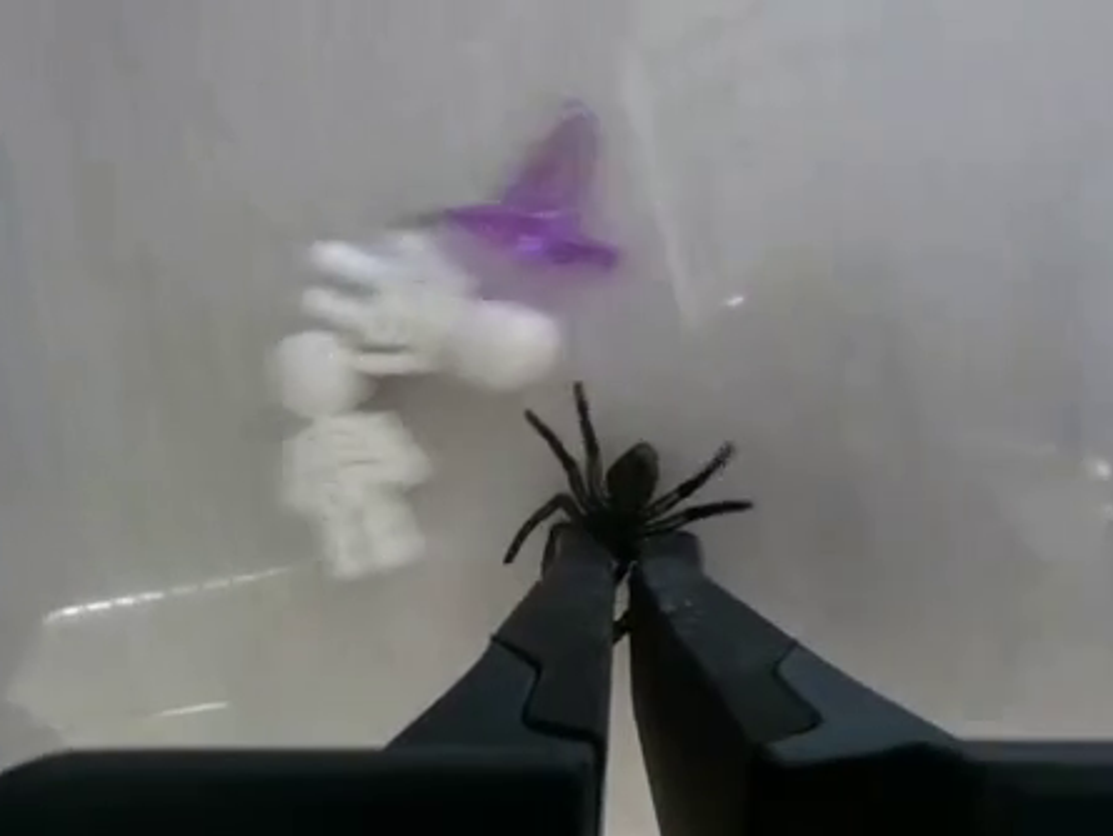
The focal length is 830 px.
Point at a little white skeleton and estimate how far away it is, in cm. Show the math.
Pixel: (353, 459)
Edges: (274, 356), (410, 563)
Size in pixels = sqrt((410 - 274)**2 + (563 - 356)**2) = 248 px
True size ~ 3.5 cm
Depth = focal length * true size / size in pixels = 830 * 3.5 / 248 = 11.7 cm
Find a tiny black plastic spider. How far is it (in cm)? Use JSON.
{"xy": [609, 504], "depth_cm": 11.0}
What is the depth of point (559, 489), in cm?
11.2
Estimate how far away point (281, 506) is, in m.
0.13
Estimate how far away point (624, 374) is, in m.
0.11
